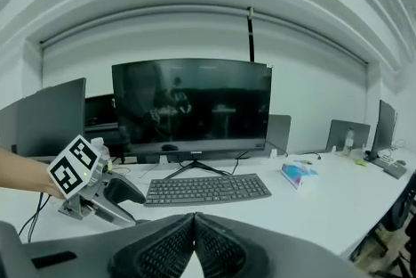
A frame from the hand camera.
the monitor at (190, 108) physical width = 0.353 m
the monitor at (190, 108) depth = 0.482 m
